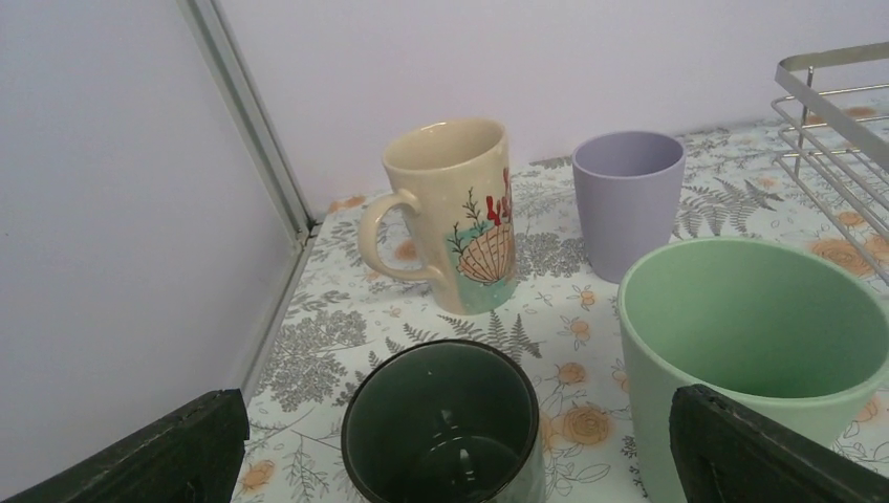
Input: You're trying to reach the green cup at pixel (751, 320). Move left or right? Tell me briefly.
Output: For the green cup at pixel (751, 320), it's right.
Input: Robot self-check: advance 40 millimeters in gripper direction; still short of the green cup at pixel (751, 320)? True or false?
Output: true
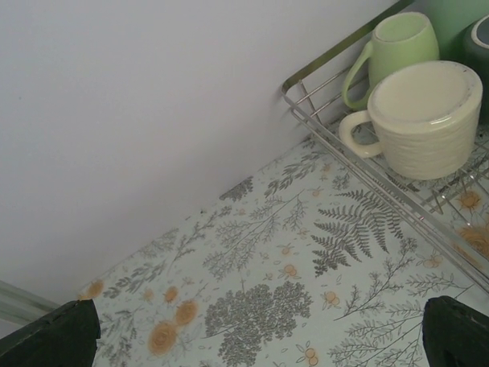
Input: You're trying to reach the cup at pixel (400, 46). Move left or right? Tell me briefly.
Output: For the cup at pixel (400, 46), it's right.
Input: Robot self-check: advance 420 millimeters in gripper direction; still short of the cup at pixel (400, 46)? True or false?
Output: false
